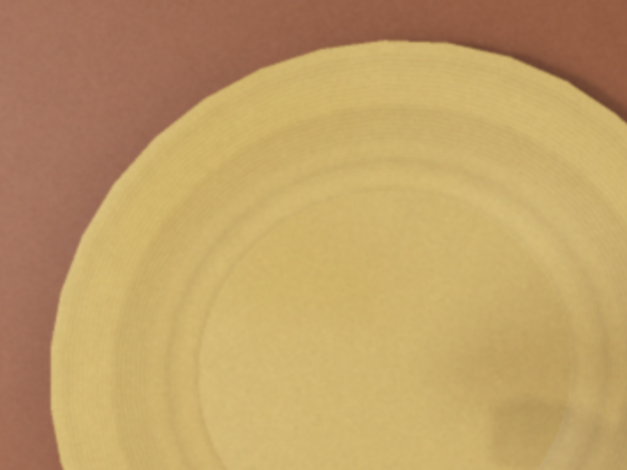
Along the camera's viewing axis, the plate seen at (390,347) is 28.8 cm out.
The distance between the lens and the point at (582,268) is 28.4 cm.
The point at (490,469) lies at roughly 29.8 cm from the camera.
In this image, the depth of the point at (13,220) is roughly 27.6 cm.
The z-distance from the camera to the point at (180,154) is 26.0 cm.
From the point at (95,80) to the point at (582,268) it is 17.2 cm.
The direct distance between the point at (314,111) and the plate seen at (390,347) works out to 8.5 cm.
Going straight from the point at (13,220) to the point at (490,469) covers 18.5 cm.
